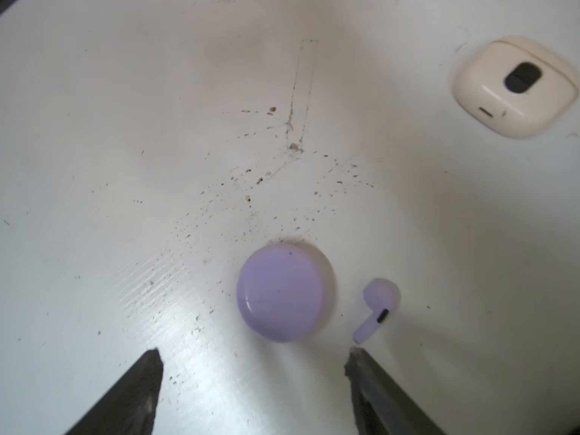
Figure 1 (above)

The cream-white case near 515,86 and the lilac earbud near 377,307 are 13cm apart.
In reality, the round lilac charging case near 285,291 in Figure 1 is 5cm wide.
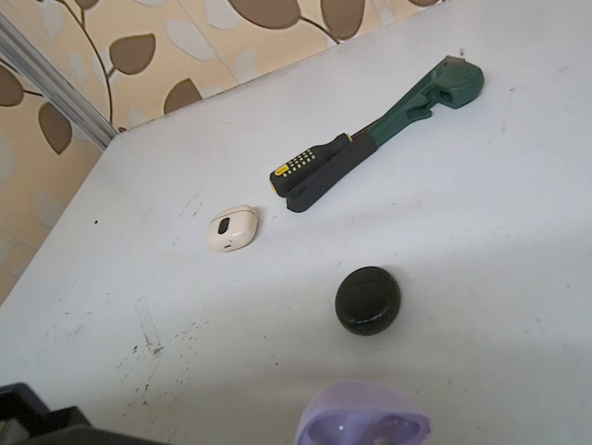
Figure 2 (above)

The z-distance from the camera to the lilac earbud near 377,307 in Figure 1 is 14cm.
